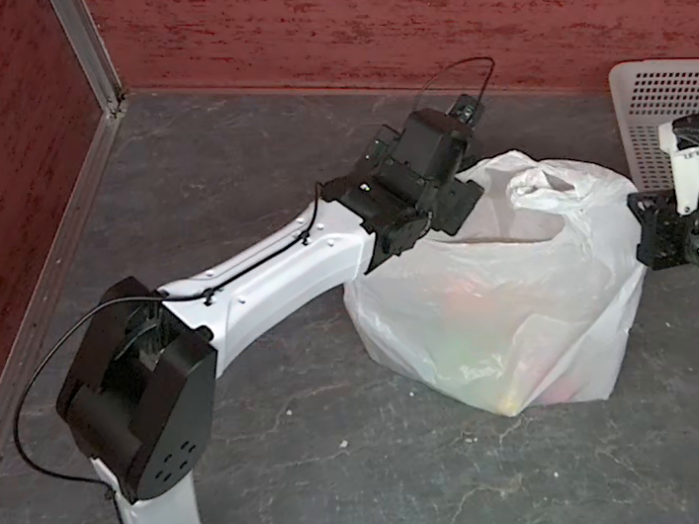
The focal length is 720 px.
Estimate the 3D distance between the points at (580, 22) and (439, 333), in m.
0.572
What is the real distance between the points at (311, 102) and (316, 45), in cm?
10.0
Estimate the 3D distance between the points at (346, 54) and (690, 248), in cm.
71.7
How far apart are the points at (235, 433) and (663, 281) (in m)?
0.610
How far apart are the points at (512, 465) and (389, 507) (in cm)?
15.3
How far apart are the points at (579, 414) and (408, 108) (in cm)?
57.0
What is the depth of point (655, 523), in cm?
81.0
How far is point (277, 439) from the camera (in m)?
0.866
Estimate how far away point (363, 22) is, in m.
1.159
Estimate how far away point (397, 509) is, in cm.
81.6
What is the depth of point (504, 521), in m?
0.812
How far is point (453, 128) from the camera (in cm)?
67.7
